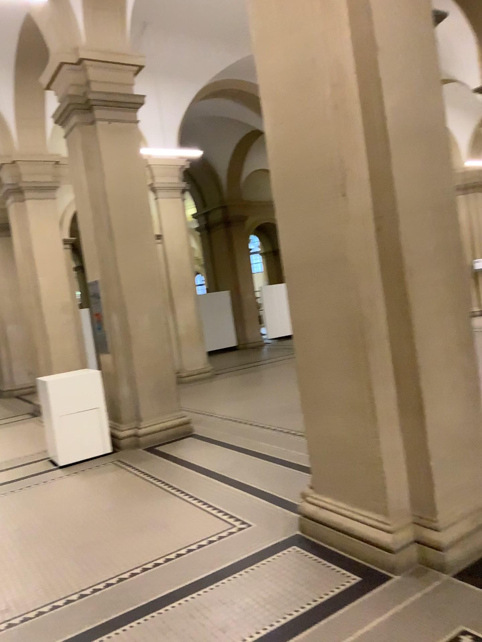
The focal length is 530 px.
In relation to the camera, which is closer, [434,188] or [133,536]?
[434,188]

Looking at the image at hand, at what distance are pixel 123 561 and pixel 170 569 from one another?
0.39 metres

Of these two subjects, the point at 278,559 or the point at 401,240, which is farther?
the point at 278,559

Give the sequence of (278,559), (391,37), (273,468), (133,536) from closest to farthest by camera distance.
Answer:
1. (391,37)
2. (278,559)
3. (133,536)
4. (273,468)

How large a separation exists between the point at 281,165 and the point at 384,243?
83 cm

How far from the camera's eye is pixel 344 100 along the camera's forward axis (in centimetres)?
296

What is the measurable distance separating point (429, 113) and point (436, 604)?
260cm

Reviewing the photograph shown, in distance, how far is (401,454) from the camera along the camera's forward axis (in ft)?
9.84

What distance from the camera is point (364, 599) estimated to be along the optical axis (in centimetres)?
269

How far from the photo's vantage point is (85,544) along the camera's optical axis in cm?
380

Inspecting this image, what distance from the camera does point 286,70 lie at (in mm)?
3184

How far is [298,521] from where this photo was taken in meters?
3.65

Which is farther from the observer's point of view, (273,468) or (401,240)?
(273,468)

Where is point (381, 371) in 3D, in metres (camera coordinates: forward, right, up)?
(3.00, 0.78, -0.29)

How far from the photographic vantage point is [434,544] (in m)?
2.88

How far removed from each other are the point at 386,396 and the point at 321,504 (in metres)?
0.87

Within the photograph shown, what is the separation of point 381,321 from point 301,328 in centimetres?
59

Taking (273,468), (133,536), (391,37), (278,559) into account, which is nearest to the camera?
(391,37)

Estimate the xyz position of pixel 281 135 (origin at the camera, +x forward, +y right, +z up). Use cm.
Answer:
(328, 24, 113)

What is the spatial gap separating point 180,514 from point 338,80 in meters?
3.22

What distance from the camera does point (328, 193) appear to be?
3.06m

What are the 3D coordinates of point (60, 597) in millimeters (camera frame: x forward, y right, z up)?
(3121, -1061, -1623)

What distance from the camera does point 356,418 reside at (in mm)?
3131
